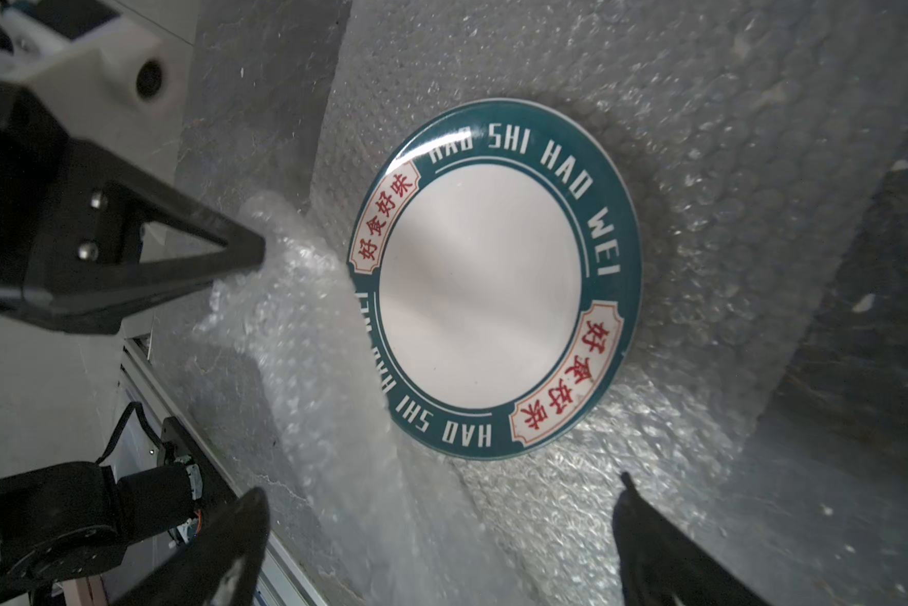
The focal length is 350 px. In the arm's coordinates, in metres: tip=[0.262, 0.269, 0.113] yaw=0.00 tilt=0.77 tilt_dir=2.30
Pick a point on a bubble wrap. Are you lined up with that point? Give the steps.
Bubble wrap: at (747, 104)
Going straight down, the gripper lands at: (551, 432)
Gap right in the image ~ 0.082 m
Gap up in the image ~ 0.133 m
Image right, in the arm's axes = (cos(yaw), sin(yaw)) = (cos(0.00), sin(0.00)) = (1.000, 0.000)
Image up, in the arm's axes = (-sin(yaw), cos(yaw)) = (0.000, 1.000)
Move = gap right * image right + gap up * image up = 0.082 * (1.000, 0.000) + 0.133 * (0.000, 1.000) = (0.082, 0.133) m
Target = tip + move = (0.262, 0.269) + (0.082, 0.133) = (0.344, 0.402) m
Distance to move = sqrt(0.082**2 + 0.133**2) = 0.156 m
Lined up (within 0.02 m)? 0.156 >= 0.02, so no
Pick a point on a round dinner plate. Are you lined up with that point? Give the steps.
Round dinner plate: at (497, 262)
Going straight down, the gripper lands at: (551, 432)
Gap right in the image ~ -0.032 m
Gap up in the image ~ 0.083 m
Image right, in the arm's axes = (cos(yaw), sin(yaw)) = (cos(0.00), sin(0.00)) = (1.000, 0.000)
Image up, in the arm's axes = (-sin(yaw), cos(yaw)) = (0.000, 1.000)
Move = gap right * image right + gap up * image up = -0.032 * (1.000, 0.000) + 0.083 * (0.000, 1.000) = (-0.032, 0.083) m
Target = tip + move = (0.262, 0.269) + (-0.032, 0.083) = (0.230, 0.352) m
Distance to move = sqrt((-0.032)**2 + 0.083**2) = 0.089 m
Lined up (within 0.02 m)? 0.089 >= 0.02, so no
